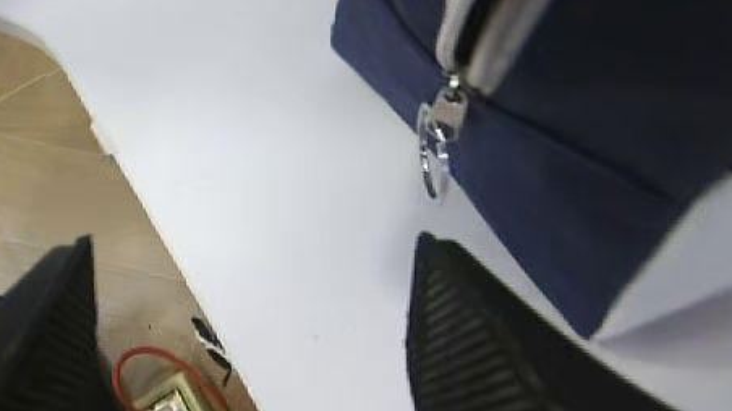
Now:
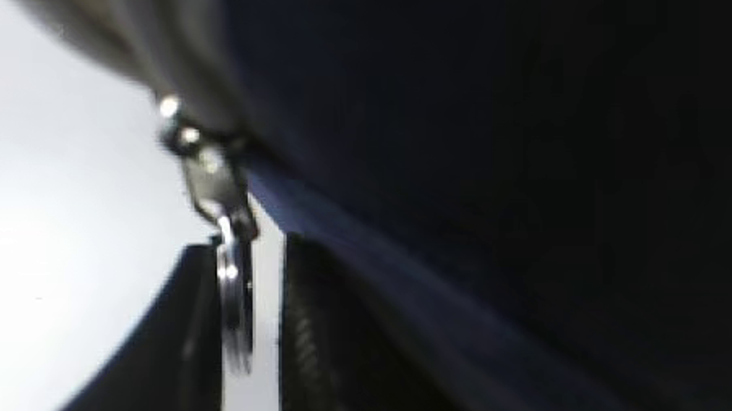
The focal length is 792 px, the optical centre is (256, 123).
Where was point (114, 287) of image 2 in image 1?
[321, 189]
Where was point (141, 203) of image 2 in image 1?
[334, 140]
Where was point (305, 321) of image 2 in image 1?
on the gripper
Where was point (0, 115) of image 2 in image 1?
[240, 83]
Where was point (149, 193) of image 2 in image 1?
[339, 135]
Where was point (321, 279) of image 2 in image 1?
on the gripper
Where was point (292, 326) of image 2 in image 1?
on the gripper
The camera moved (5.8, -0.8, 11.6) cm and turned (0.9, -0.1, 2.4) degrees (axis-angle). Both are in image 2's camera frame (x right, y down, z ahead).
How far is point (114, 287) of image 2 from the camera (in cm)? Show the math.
Match in image 1: (321, 189)
Lens distortion: small
With the camera's turn undone = (321, 189) rotated by (-0.9, 0.1, -2.4) degrees = (325, 199)
Disparity in x = 325 - 114 = 211 px
Pixels from centre = 325 - 256 = 69 px
Depth = (focal length × move right - pixels from centre × move ahead) / disparity = (792 × 5.8 - 69 × 11.6) / 211 = (4593.6 - 800.4) / 211 = 3793.2 / 211 = 18.0 cm
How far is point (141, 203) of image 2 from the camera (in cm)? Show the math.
Match in image 1: (334, 140)
Lens distortion: small
With the camera's turn undone = (334, 140) rotated by (-0.9, 0.1, -2.4) degrees = (336, 149)
Disparity in x = 336 - 141 = 195 px
Pixels from centre = 336 - 256 = 80 px
Depth = (focal length × move right - pixels from centre × move ahead) / disparity = (792 × 5.8 - 80 × 11.6) / 195 = (4593.6 - 928) / 195 = 3665.6 / 195 = 18.8 cm
